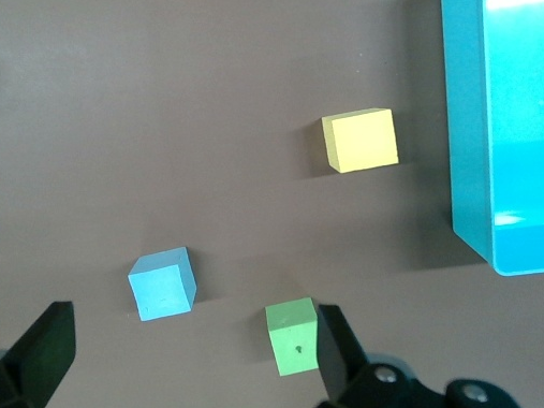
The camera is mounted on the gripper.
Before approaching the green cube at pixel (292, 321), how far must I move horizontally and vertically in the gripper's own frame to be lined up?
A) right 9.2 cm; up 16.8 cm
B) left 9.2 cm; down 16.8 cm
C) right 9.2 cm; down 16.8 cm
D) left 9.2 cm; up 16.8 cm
C
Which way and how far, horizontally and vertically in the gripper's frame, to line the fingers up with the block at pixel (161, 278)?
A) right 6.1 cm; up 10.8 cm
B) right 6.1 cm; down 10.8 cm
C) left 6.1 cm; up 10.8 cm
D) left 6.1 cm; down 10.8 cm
D
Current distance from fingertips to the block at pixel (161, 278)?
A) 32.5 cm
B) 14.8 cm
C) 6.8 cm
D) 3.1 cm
A
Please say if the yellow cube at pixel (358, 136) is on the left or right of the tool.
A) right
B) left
A
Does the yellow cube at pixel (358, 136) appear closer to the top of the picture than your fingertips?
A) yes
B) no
A
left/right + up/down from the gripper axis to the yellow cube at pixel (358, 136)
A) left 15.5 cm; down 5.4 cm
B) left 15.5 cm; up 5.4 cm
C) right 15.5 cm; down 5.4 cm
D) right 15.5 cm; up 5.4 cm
D
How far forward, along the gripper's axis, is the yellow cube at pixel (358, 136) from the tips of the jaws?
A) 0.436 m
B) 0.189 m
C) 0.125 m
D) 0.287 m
D
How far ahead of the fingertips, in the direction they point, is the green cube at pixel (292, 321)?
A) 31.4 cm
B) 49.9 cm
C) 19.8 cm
A
